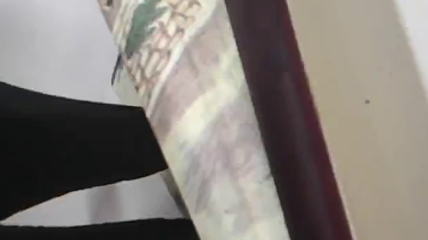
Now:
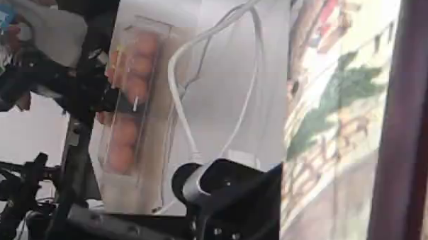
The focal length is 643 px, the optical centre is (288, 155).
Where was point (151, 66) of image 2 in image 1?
out of view
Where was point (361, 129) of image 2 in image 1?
moved
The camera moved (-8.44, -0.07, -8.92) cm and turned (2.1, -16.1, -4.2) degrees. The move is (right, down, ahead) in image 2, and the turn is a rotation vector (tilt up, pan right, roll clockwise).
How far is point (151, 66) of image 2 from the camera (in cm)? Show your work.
In image 1: out of view, so can't triangulate
Depth ≈ 138.1 cm
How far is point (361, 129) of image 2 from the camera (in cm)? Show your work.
In image 1: it moved, so can't triangulate
Depth ≈ 10.2 cm
